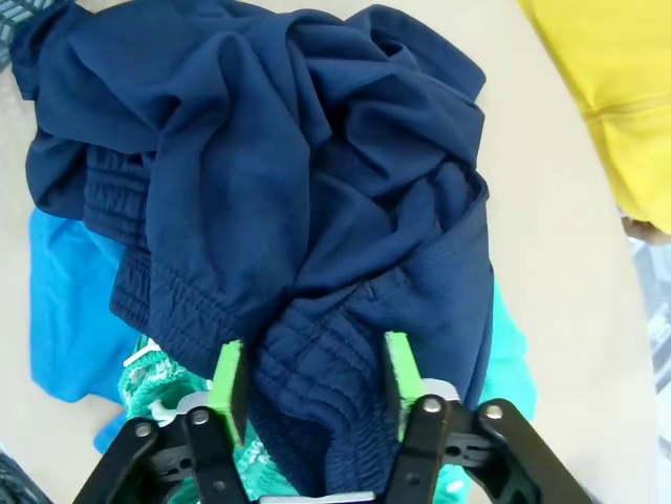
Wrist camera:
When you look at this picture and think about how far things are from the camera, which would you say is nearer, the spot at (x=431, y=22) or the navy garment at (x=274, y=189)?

navy garment at (x=274, y=189)

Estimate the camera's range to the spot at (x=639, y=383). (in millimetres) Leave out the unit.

292

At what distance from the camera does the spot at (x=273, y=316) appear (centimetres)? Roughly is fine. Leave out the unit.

14

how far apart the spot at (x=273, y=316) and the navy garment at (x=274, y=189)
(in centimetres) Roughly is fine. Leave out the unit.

5

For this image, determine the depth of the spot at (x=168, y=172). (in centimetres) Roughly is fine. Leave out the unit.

13

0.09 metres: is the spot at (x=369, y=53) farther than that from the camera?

Yes

